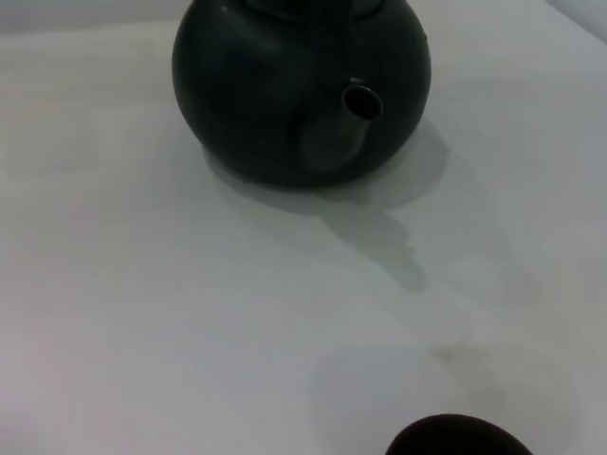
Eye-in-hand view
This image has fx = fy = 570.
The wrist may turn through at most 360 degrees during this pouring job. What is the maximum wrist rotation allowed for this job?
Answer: 360 degrees
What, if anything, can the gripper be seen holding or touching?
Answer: The gripper can't be clearly made out, and nothing is plainly seen being held.
Need the closer of the teapot at <285, 84> and the spot at pixel <523, 97> to the camera.
Answer: teapot at <285, 84>
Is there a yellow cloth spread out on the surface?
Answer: No, there is no cloth.
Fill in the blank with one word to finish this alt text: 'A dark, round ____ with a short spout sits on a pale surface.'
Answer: Teapot
I'm checking: the spot at pixel <214, 183> further than 12 cm from the camera? Reply YES or NO.
Answer: YES
